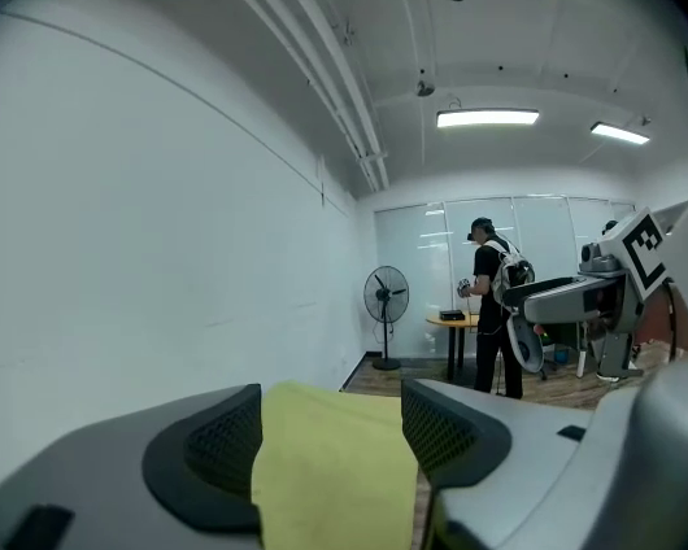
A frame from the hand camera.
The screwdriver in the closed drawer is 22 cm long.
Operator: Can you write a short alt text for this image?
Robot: A gripper holds something yellow in a white-walled room while a person with a backpack stands by a table.
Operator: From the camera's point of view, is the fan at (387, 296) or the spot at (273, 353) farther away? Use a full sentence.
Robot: Of the pair the spot at (273, 353) and the fan at (387, 296), the one farther out is the fan at (387, 296).
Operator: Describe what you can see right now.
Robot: I see gripper jaws around a soft-looking yellow item, with a white wall on the left and, further back, a fan, a table, a person in black wearing a backpack, and some robotic equipment with a black-and-white marker.
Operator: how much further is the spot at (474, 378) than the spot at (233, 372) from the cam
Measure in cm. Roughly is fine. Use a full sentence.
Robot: The spot at (474, 378) is farther from the camera than the spot at (233, 372) by 113 centimeters.
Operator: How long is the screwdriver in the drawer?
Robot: 22 cm
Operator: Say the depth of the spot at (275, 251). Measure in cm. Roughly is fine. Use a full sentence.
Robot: The spot at (275, 251) sits 112 centimeters from the camera.
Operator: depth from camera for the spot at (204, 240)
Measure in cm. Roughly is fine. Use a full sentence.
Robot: The spot at (204, 240) lies at roughly 68 centimeters from the camera.
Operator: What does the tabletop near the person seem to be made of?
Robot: The tabletop seems to be made of wood or a wood-look material.
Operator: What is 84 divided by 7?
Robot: 12
